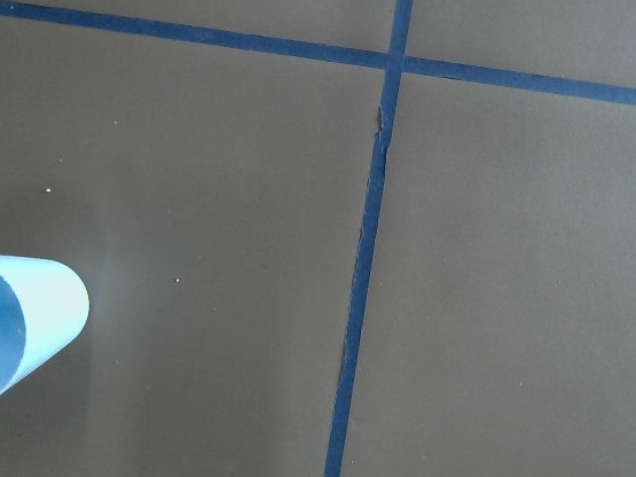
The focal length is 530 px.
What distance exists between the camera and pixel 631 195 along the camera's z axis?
1.060 feet

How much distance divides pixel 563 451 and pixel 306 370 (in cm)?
17.0

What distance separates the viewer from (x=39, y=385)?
1.145 ft

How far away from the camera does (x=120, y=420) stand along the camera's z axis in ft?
1.137

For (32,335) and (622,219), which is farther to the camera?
(622,219)

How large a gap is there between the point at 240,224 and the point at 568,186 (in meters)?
0.208

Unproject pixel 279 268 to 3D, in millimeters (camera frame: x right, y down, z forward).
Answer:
(-25, 19, 337)

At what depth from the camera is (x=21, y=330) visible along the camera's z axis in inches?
13.54

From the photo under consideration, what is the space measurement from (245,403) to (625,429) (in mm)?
241

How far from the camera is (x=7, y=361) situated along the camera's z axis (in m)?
0.318

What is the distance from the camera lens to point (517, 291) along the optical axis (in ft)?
1.081

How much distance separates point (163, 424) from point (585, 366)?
0.270m

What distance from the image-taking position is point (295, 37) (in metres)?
0.331

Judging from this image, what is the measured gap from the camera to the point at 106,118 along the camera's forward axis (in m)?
0.340

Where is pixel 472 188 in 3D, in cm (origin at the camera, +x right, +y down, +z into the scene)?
(9.7, -3.1, 32.8)

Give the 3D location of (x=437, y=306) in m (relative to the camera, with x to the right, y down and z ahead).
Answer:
(0.075, 0.043, 0.333)

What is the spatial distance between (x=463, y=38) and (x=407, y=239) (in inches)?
5.11

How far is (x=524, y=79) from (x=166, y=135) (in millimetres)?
227

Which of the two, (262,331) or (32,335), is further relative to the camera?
(262,331)

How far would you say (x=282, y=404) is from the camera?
0.341 m
